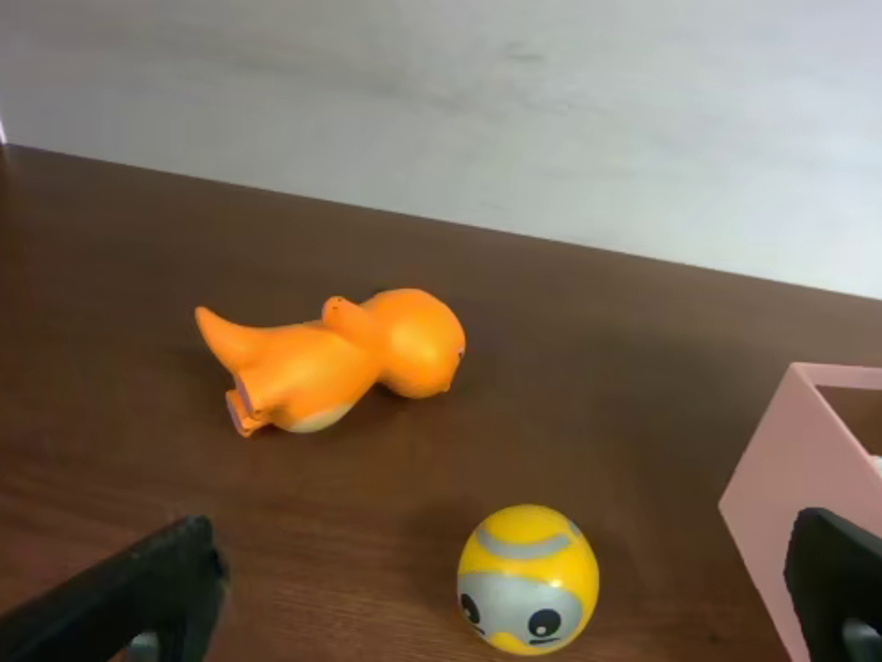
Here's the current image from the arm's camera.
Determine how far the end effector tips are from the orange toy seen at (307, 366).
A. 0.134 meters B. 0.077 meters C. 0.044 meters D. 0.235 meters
D
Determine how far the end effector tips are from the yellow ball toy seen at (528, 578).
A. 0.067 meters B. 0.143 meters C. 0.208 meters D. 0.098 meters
B
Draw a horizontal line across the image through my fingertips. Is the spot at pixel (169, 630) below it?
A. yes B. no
A
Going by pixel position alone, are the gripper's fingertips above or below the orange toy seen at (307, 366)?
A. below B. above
A
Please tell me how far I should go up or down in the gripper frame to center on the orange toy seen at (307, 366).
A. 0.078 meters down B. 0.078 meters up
A
